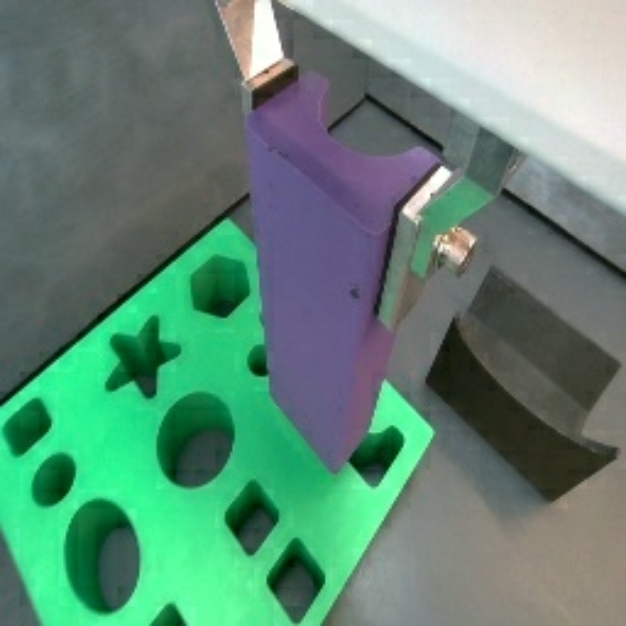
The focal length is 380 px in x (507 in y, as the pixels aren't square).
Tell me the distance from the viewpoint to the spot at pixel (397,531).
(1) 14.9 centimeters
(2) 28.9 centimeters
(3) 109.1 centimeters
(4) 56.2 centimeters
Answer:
(2) 28.9 centimeters
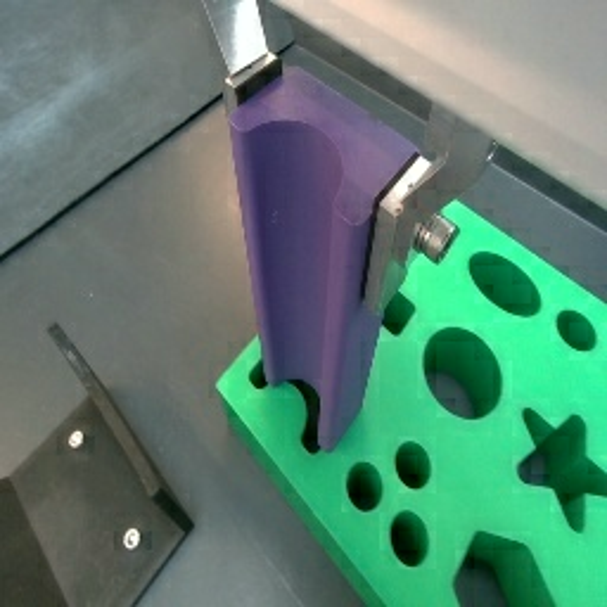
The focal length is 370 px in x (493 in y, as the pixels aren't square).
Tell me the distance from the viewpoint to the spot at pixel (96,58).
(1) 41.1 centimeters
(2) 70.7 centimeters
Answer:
(1) 41.1 centimeters
